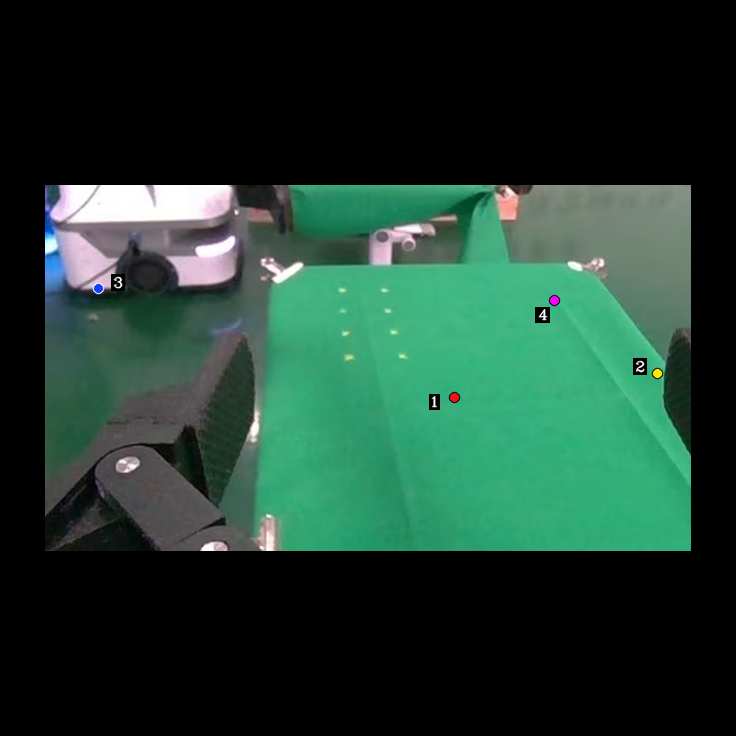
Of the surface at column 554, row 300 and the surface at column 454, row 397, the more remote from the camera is the surface at column 554, row 300.
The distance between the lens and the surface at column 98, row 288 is 204 cm.
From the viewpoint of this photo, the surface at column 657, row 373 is 87 cm away.
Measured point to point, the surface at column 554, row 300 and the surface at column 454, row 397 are 30 cm apart.
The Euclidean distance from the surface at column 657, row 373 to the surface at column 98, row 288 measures 170 cm.
